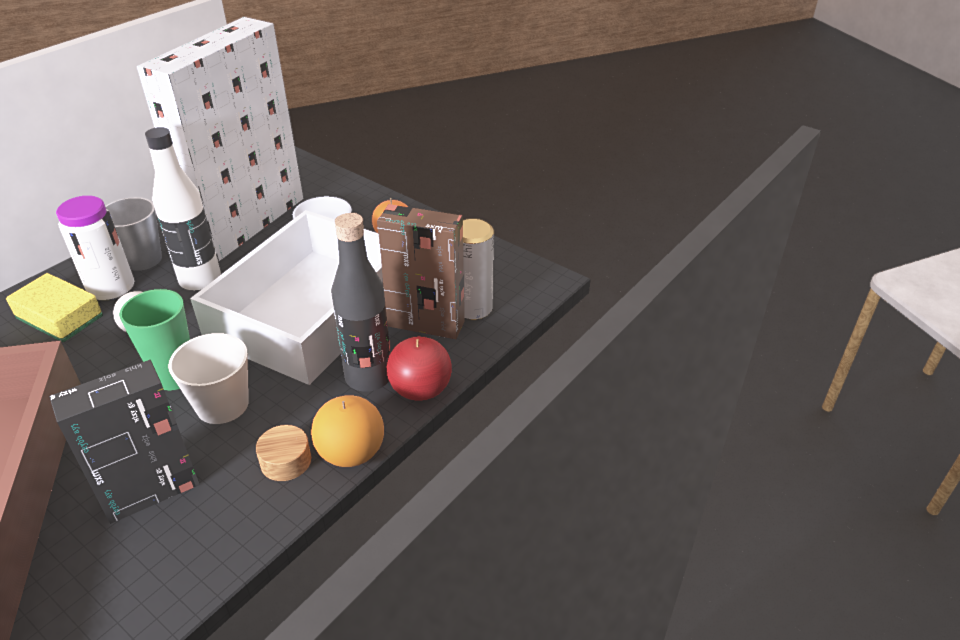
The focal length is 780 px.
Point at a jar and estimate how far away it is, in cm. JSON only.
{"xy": [95, 247], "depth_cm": 104.1}
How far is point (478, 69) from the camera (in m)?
3.95
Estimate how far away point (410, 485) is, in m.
2.03
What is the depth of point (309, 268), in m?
1.15
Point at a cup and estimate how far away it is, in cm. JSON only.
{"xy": [137, 234], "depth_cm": 111.0}
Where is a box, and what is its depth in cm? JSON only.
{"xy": [125, 440], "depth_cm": 77.1}
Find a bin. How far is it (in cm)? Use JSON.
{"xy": [283, 298], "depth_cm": 110.1}
